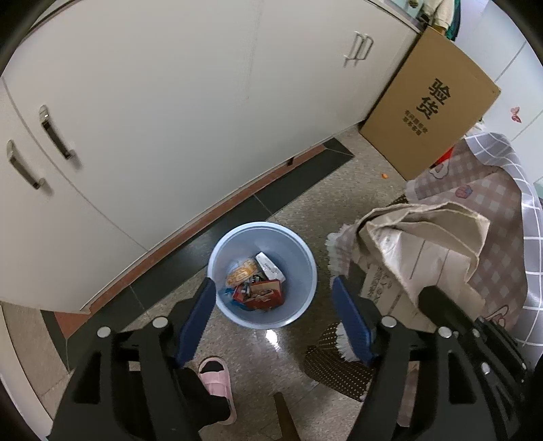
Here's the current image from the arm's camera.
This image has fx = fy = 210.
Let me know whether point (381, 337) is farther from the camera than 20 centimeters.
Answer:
no
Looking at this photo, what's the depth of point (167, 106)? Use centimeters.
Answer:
Close to 26.4 centimeters.
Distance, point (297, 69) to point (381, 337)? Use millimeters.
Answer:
515 millimeters
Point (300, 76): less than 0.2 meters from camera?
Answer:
no
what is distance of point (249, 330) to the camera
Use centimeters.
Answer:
That's 62.9 centimeters.
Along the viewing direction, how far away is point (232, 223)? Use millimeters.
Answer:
Estimated at 759 millimeters.
